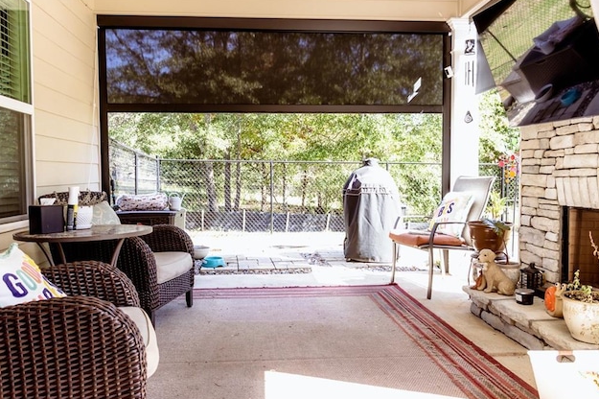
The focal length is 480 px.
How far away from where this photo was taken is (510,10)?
322cm

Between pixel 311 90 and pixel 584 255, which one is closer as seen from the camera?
pixel 584 255

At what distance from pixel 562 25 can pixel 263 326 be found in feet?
8.19

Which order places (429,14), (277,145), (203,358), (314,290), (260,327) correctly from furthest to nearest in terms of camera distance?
(277,145) > (429,14) > (314,290) > (260,327) > (203,358)

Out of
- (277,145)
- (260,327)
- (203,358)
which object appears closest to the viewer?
(203,358)

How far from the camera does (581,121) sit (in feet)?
9.00

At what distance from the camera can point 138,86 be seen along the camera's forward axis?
480cm

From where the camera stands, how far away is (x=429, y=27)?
4960 mm

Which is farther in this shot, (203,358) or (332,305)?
(332,305)

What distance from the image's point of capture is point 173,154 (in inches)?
410

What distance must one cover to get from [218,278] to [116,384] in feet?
10.3

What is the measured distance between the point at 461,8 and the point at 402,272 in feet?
9.07

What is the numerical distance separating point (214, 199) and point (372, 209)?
4133 millimetres

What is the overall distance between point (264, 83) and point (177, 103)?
0.91m

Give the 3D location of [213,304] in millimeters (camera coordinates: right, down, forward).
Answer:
(-667, 812, 3700)

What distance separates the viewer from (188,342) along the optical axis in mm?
2842

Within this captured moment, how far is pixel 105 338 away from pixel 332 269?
3697mm

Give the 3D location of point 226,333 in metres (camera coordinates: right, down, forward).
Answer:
(-0.46, 0.84, 3.02)

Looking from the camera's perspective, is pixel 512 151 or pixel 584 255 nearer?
pixel 584 255

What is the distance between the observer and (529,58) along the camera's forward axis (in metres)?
2.93

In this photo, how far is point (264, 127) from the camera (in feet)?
34.4

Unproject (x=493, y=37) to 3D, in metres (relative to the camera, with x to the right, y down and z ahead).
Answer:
(1.38, -1.15, 3.42)

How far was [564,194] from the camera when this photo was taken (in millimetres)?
2891
